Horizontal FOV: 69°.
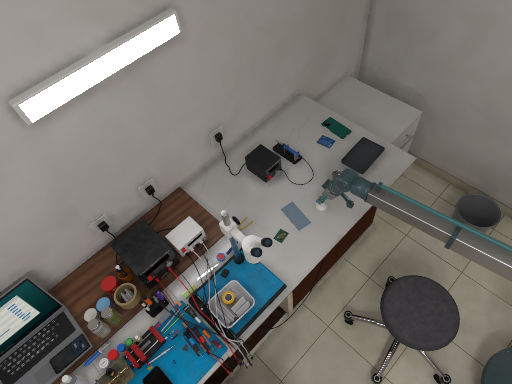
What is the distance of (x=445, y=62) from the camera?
2.083 meters

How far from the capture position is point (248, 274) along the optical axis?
60.87 inches

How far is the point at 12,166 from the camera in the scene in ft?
3.884

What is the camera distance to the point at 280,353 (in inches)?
82.90

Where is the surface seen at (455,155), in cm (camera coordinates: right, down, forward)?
(131.4, -24.0, 244.6)

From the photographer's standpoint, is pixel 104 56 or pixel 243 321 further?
pixel 243 321

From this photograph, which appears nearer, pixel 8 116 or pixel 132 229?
pixel 8 116

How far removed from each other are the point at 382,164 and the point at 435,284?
2.035ft

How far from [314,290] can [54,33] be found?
187.1 cm

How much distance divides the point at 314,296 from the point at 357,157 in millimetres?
923

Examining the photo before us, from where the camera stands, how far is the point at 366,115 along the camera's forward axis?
226.2 cm

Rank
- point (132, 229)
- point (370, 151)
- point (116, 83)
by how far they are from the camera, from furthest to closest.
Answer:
1. point (370, 151)
2. point (132, 229)
3. point (116, 83)

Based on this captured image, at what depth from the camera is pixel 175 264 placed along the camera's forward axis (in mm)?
1591

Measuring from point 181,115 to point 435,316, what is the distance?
1.441m

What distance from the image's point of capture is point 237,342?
1.415 meters

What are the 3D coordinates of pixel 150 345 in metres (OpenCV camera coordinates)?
(-0.405, 0.589, 1.424)

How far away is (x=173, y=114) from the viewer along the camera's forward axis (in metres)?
1.556

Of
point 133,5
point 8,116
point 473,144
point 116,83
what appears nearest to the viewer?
point 8,116

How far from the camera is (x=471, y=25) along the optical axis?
1.858m

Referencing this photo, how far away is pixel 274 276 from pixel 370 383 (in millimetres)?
968

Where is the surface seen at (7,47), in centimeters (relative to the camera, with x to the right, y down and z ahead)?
(-66.4, -38.6, 99.3)

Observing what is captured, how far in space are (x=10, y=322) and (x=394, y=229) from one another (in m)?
2.149

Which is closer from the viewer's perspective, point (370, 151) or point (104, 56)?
point (104, 56)
